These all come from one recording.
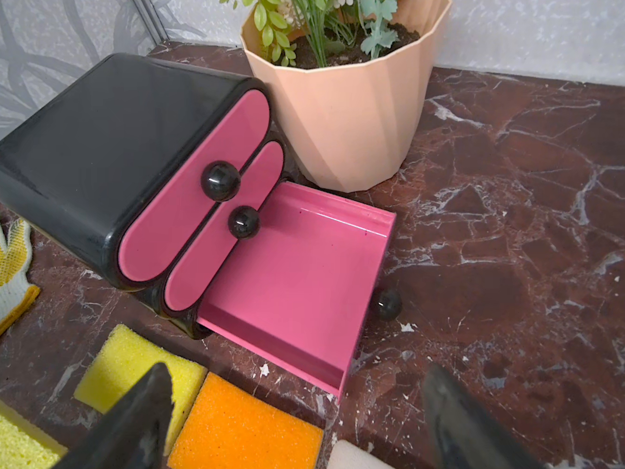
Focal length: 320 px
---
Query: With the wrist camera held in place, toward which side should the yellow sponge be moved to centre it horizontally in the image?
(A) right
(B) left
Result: A
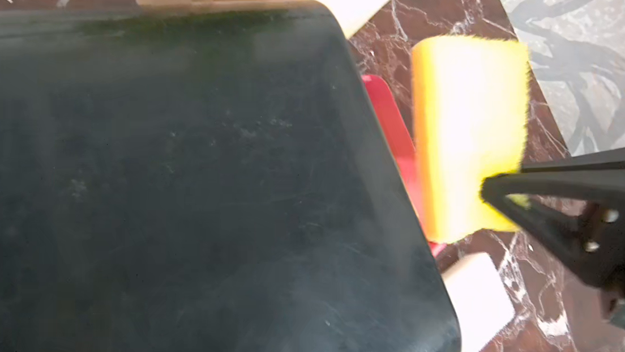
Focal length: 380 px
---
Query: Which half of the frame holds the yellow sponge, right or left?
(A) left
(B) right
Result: B
